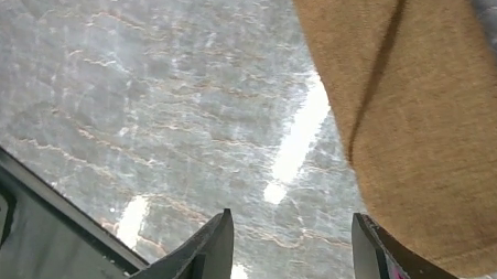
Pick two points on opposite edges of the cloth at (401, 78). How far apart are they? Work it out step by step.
True size ≈ 8.0 cm
Edge pixels: (332, 105), (488, 45)
Size in the image = √((488 - 332)² + (105 - 45)²) = 167 px
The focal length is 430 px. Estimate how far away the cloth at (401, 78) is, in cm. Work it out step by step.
Depth = focal length · true size / size in the image = 430 · 8.0 / 167 = 20.6 cm
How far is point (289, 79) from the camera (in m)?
0.260
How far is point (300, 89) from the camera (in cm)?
25.8
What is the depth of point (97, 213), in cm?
34.9
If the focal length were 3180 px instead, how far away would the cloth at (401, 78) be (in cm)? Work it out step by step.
Depth = focal length · true size / size in the image = 3180 · 8.0 / 167 = 152.3 cm
